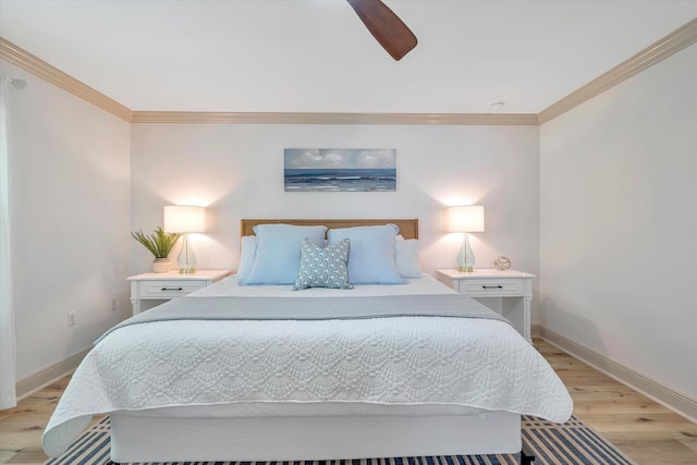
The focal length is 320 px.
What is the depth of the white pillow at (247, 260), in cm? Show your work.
Endpoints: (248, 235), (242, 279)
Actual size ≈ 38.0 cm
Size in pixels = √((248 − 242)² + (279 − 235)²) = 44 px
Distance from the camera = focal length × actual size ÷ size in pixels = 320 × 38.0 ÷ 44 = 276.4 cm
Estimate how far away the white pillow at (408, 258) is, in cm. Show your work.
Endpoints: (405, 239), (410, 278)
Actual size ≈ 35.0 cm
Size in pixels = √((410 − 405)² + (278 − 239)²) = 39 px
Distance from the camera = focal length × actual size ÷ size in pixels = 320 × 35.0 ÷ 39 = 287.2 cm
